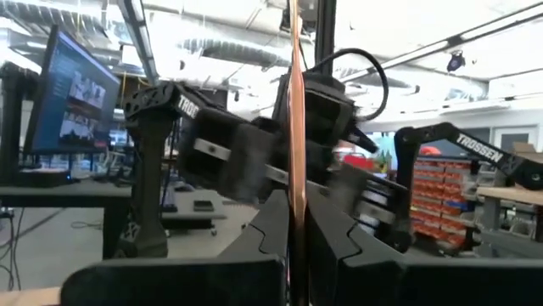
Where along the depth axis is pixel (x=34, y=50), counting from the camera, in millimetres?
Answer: About 4200 mm.
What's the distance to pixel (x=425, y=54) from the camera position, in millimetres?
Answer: About 4350 mm.
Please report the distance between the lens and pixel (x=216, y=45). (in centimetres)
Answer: About 427.5 cm.
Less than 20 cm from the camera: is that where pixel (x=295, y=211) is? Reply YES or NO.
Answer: YES.
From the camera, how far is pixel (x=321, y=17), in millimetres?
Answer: About 599 mm.
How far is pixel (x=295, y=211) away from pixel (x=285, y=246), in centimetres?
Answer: About 3.0 cm.
